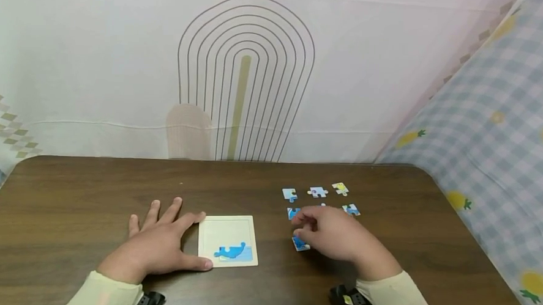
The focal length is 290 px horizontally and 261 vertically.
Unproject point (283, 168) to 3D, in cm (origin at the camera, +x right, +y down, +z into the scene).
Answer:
(3.0, 4.4, 73.6)

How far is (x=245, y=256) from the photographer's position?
55.5cm

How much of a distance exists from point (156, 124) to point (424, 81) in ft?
1.839

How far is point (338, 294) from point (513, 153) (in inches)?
18.83

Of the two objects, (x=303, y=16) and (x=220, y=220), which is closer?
(x=303, y=16)

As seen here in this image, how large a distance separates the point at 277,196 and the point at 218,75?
0.323m

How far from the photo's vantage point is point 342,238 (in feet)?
1.550

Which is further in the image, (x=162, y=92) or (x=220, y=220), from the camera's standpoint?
(x=220, y=220)

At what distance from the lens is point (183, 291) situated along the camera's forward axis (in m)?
0.499

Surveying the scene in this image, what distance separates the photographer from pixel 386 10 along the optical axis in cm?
46.7

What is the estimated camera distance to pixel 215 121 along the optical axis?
0.610m

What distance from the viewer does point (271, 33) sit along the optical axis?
18.58 inches

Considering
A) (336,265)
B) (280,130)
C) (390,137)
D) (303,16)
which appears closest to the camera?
(303,16)

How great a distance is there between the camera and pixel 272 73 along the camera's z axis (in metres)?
0.538

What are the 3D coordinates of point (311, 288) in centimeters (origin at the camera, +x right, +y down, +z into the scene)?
(6.9, 26.5, 53.9)

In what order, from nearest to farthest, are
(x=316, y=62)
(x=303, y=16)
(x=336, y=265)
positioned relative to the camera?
1. (x=303, y=16)
2. (x=316, y=62)
3. (x=336, y=265)

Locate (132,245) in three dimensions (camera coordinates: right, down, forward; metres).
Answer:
(-0.209, 0.155, 0.432)

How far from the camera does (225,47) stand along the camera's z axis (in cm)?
48.5

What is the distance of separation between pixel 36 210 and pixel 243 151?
1.423ft

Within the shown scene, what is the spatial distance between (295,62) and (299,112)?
13.1 centimetres

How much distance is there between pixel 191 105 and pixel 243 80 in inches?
4.64

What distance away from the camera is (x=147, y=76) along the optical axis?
1.642 feet

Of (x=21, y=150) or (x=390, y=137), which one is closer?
(x=21, y=150)
